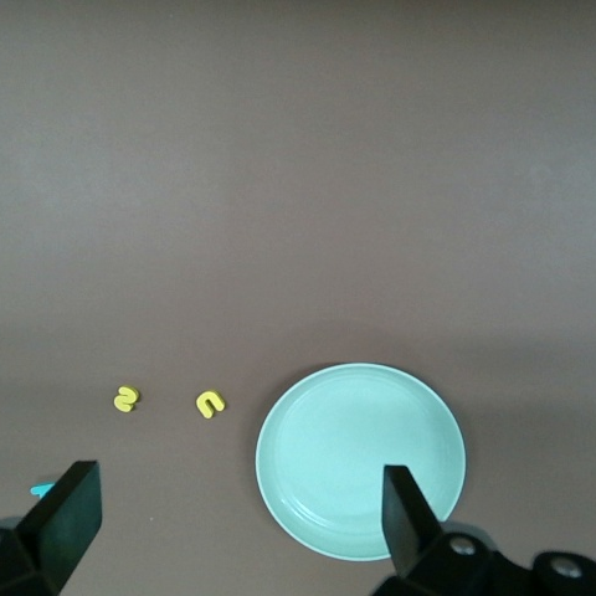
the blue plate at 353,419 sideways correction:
8.8cm right
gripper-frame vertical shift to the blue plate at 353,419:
9.2cm down
